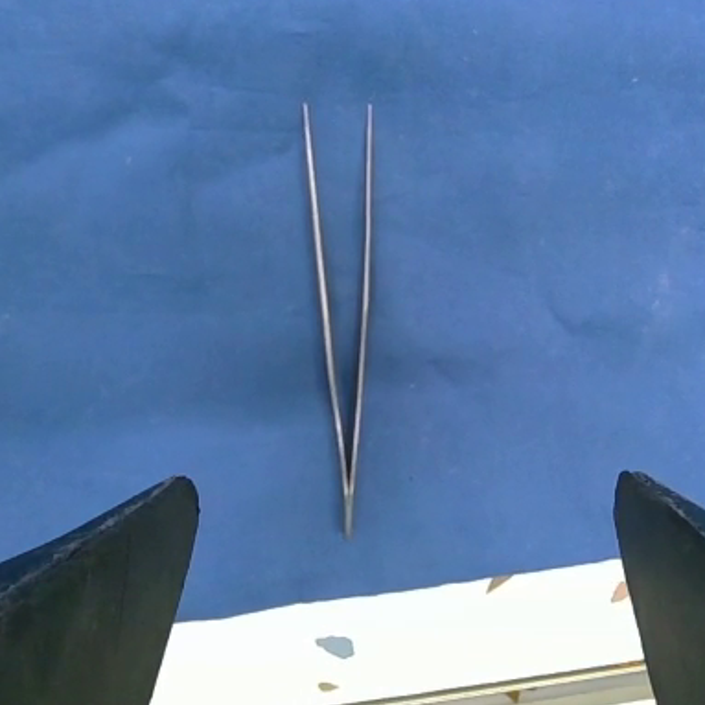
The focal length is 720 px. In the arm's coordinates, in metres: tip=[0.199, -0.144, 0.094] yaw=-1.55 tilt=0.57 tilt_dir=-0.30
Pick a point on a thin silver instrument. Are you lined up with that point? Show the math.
Thin silver instrument: at (346, 446)
Where the gripper would land: (365, 371)
Gap right in the picture ~ -0.006 m
Gap up in the picture ~ -0.025 m
Picture right, in the arm's axes = (cos(yaw), sin(yaw)) = (cos(-1.55), sin(-1.55)) = (0.021, -1.000)
Picture up, in the arm's axes = (-sin(yaw), cos(yaw)) = (1.000, 0.021)
Move = gap right * picture right + gap up * picture up = -0.006 * (0.021, -1.000) + (-0.025) * (1.000, 0.021) = (-0.025, 0.005) m
Goal = tip + move = (0.199, -0.144) + (-0.025, 0.005) = (0.174, -0.139) m
Distance to move = sqrt((-0.025)**2 + 0.005**2) = 0.025 m
Lined up (within 0.02 m)? 0.025 >= 0.02, so no
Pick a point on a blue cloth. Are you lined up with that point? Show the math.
Blue cloth: at (702, 164)
Where the gripper would land: (365, 371)
Gap right in the picture ~ 0.106 m
Gap up in the picture ~ 0.063 m
Picture right, in the arm's axes = (cos(yaw), sin(yaw)) = (cos(-1.55), sin(-1.55)) = (0.021, -1.000)
Picture up, in the arm's axes = (-sin(yaw), cos(yaw)) = (1.000, 0.021)
Move = gap right * picture right + gap up * picture up = 0.106 * (0.021, -1.000) + 0.063 * (1.000, 0.021) = (0.065, -0.105) m
Goal = tip + move = (0.199, -0.144) + (0.065, -0.105) = (0.264, -0.249) m
Distance to move = sqrt(0.065**2 + (-0.105)**2) = 0.123 m
Lined up (within 0.02 m)? 0.123 >= 0.02, so no
